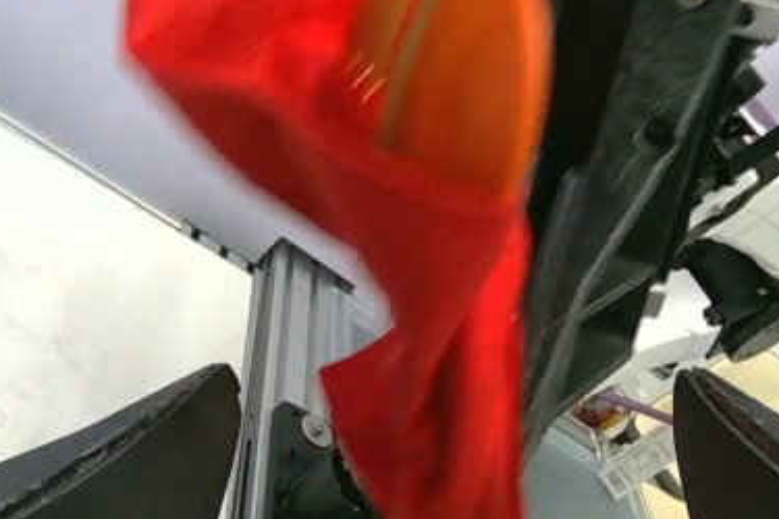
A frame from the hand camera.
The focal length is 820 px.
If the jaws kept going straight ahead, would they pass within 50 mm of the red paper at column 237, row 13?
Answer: Nope
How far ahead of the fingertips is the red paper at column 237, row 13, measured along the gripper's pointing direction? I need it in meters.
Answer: 0.010 m
